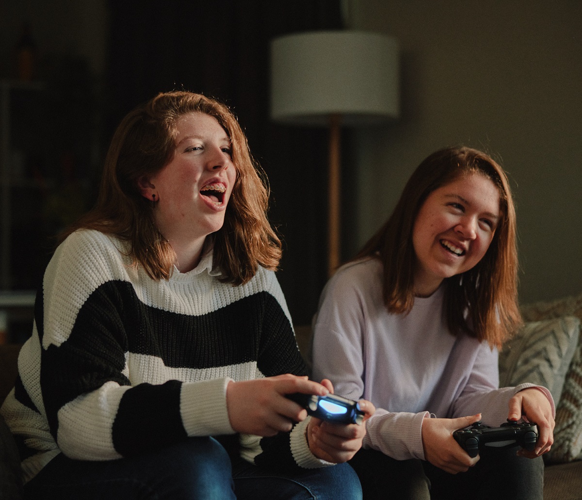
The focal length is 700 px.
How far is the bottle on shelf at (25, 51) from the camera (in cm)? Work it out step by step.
Opposite edges: (25, 22), (25, 81)
Real span ≈ 39.5 cm
Span in the image = 81 − 22 = 59 px
Distance = focal length × real span / span in the image = 700 × 39.5 / 59 = 468.6 cm
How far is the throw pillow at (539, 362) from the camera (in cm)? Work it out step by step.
Opposite edges: (579, 320), (553, 400)
Real span ≈ 19.8 cm
Span in the image = √((579 − 553)² + (400 − 320)²) = 84 px
Distance = focal length × real span / span in the image = 700 × 19.8 / 84 = 165.0 cm
